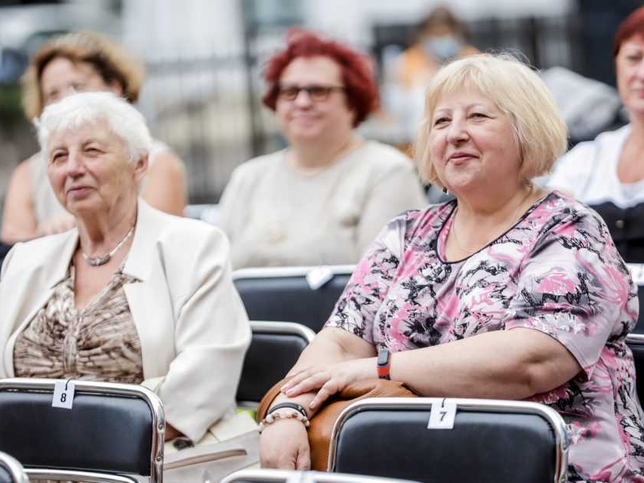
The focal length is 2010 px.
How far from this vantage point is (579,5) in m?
22.1

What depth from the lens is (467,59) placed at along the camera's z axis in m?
5.77

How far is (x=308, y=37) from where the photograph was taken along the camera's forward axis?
924 cm

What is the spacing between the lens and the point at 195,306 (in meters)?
6.41

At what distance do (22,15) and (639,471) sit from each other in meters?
20.6

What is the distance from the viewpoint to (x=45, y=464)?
5572 mm

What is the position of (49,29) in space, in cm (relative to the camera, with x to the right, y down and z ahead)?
(-331, -257, 2440)

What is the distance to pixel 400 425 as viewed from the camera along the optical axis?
469 centimetres

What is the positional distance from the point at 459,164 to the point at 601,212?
2.74 m

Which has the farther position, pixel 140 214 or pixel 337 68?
pixel 337 68

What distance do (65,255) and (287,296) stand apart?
43.1 inches

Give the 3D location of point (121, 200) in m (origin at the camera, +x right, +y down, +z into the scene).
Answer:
(-0.69, -0.14, 6.90)

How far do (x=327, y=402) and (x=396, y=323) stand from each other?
1.42ft

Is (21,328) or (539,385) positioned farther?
(21,328)

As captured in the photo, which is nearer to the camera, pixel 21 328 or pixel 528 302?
pixel 528 302

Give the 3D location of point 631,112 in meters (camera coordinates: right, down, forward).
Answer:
(1.35, -0.56, 8.74)

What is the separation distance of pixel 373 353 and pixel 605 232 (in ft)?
2.92

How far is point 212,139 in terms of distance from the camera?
2215cm

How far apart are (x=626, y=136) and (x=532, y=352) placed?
13.4ft

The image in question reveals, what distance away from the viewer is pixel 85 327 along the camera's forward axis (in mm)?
6428

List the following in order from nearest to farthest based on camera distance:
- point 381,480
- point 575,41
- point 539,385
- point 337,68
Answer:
point 381,480 < point 539,385 < point 337,68 < point 575,41

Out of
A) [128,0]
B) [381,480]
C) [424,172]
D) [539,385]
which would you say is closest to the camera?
[381,480]

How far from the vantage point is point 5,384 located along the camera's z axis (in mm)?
5693
